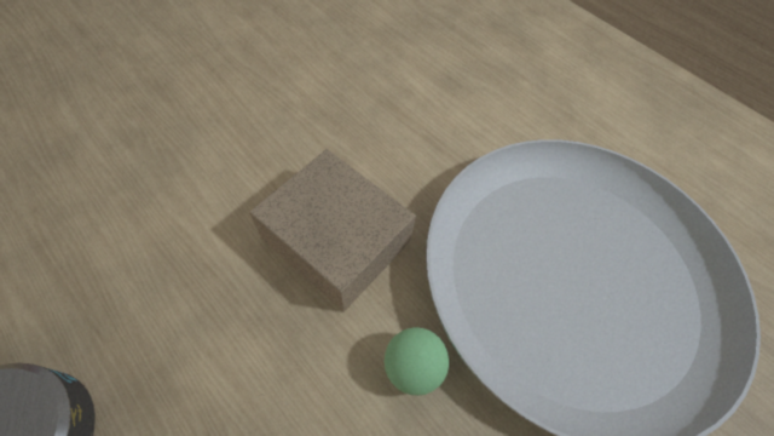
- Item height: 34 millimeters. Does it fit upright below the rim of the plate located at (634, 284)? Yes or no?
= No
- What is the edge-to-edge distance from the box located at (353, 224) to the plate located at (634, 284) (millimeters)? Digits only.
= 12
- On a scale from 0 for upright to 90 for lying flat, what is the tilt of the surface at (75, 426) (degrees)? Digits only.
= 0
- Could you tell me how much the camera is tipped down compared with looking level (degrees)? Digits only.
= 60
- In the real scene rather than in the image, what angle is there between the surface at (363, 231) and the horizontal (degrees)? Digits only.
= 0
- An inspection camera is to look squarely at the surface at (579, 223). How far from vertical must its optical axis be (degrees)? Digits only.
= 0
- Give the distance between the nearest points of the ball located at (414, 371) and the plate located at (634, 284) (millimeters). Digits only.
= 5
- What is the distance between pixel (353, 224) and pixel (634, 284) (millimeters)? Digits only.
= 227
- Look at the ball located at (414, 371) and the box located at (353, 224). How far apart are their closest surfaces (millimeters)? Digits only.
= 42
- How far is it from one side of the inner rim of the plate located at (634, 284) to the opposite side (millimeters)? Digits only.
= 237
